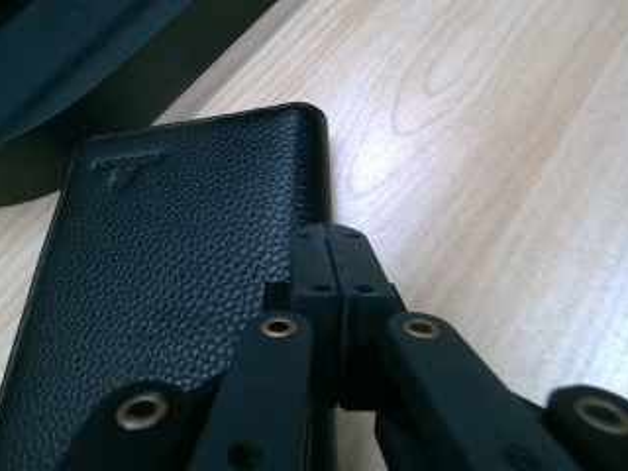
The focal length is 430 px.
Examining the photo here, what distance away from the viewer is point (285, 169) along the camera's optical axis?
5.05 inches

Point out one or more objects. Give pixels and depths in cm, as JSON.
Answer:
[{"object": "black wallet", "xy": [169, 295], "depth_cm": 11.9}]

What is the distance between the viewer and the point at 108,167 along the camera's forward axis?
0.14m

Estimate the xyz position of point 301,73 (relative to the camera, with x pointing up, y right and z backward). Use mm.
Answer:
(68, -6, -178)

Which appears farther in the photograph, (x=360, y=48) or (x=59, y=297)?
(x=360, y=48)

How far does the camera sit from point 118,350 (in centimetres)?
11.3

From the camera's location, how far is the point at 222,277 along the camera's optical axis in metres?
0.12

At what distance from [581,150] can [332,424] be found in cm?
11.7

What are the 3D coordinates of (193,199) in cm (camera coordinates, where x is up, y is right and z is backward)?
(1.2, -3.9, -13.3)

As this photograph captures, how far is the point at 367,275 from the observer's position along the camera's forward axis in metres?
0.08

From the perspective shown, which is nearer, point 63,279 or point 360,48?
point 63,279

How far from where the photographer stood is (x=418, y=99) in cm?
16.1

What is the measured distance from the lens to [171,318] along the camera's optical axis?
11.5 cm

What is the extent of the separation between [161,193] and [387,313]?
90 millimetres

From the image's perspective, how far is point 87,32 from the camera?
22.0 cm

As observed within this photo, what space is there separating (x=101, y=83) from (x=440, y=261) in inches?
5.25

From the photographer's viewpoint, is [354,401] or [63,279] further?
[63,279]

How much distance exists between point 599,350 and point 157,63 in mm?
175
